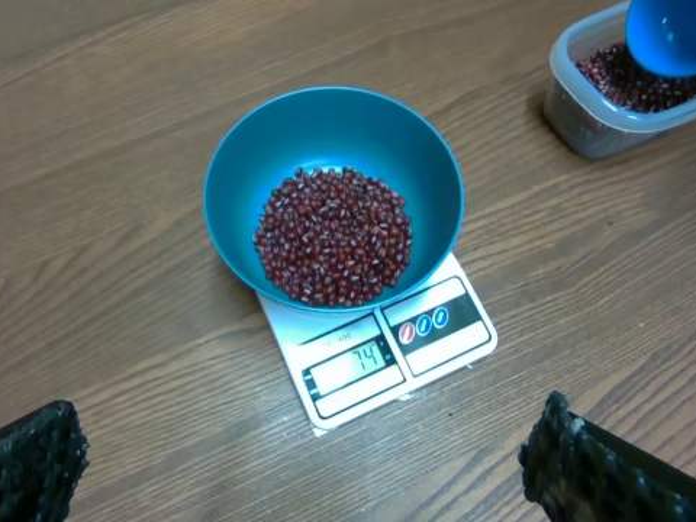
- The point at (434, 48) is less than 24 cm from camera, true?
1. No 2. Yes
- 1.
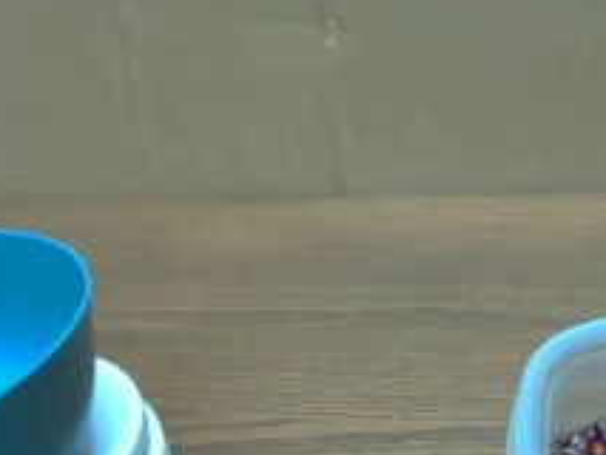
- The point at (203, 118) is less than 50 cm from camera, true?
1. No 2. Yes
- 1.
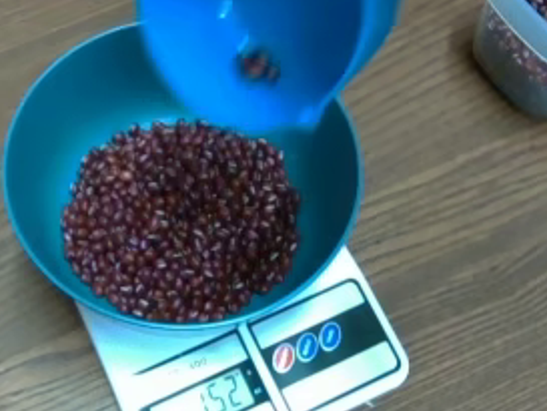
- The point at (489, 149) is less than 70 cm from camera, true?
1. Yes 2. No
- 1.
